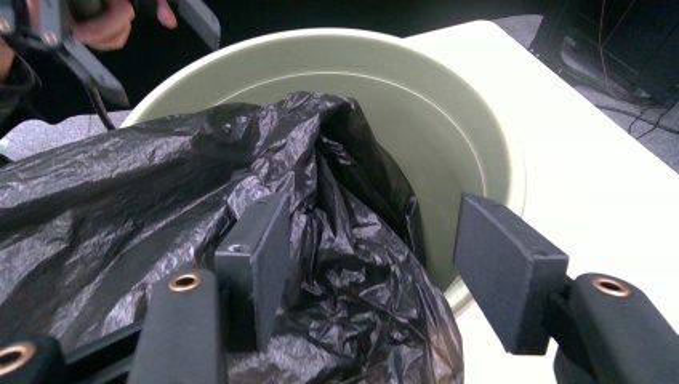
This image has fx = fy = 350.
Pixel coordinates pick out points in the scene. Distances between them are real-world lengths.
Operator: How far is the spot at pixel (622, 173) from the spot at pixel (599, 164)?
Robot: 2.4 centimeters
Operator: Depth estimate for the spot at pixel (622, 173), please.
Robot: 40.1 centimeters
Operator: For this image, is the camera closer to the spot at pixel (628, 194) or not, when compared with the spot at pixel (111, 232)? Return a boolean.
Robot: false
